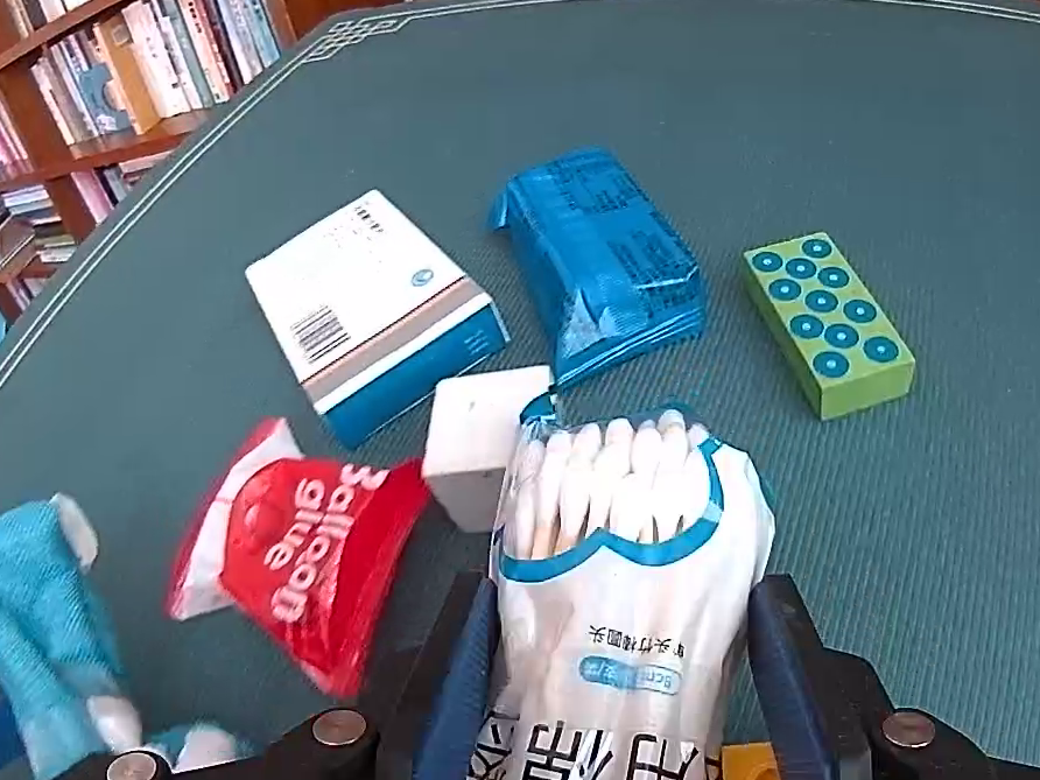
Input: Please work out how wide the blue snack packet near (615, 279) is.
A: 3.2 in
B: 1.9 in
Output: B
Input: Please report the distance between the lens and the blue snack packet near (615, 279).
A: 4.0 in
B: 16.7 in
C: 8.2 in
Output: C
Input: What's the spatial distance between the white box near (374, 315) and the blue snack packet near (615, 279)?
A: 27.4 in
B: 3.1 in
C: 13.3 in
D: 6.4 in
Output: B
